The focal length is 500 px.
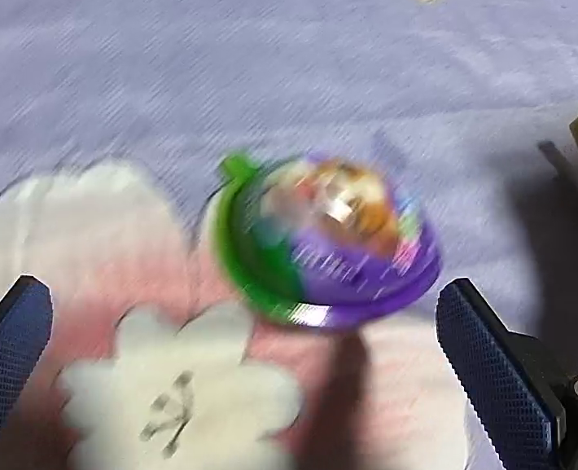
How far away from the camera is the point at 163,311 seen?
0.132 metres

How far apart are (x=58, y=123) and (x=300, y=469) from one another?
0.126m

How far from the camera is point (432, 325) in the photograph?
156 millimetres

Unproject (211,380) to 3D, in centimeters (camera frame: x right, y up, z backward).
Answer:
(-2.0, -4.0, -13.1)

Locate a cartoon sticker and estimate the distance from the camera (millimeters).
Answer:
(329, 243), 126 millimeters

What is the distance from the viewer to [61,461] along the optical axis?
11.2cm

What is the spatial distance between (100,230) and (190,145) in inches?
1.56

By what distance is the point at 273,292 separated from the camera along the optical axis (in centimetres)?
13.2

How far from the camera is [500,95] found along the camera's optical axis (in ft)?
0.657

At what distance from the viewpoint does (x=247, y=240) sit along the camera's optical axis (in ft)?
0.428

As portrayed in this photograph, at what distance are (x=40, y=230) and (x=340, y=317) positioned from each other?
0.284 ft

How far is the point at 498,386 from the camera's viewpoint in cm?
8.8

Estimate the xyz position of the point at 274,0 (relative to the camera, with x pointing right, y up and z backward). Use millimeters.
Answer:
(-5, 92, -181)

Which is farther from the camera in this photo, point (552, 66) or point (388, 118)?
point (552, 66)

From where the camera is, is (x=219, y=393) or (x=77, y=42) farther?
(x=77, y=42)

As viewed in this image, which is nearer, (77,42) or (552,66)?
(77,42)

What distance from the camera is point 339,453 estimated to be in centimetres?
13.5

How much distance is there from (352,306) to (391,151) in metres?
0.064
